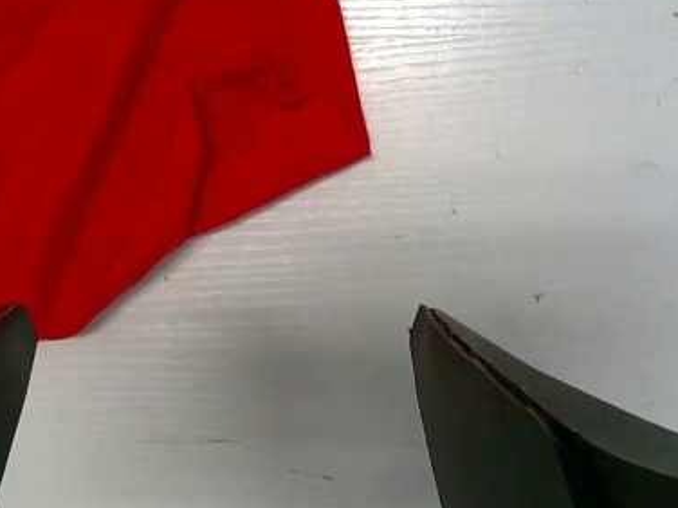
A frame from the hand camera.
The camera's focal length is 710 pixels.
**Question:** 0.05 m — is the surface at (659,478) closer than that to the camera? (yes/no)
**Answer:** No.

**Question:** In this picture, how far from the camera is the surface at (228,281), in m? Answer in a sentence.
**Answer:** Measured from the camera, the surface at (228,281) is 0.247 m away.

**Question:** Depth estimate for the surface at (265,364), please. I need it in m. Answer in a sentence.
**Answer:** From the viewpoint of this photo, the surface at (265,364) is 0.253 m away.

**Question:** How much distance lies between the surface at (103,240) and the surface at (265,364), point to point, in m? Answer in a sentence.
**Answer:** Measured in 3D, the distance from the surface at (103,240) to the surface at (265,364) is 0.073 m.

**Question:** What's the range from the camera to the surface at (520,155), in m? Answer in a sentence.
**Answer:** From where the picture was taken, the surface at (520,155) is about 0.239 m away.

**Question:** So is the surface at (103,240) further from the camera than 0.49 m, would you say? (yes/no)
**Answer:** No.

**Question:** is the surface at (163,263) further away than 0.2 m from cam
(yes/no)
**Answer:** Yes.

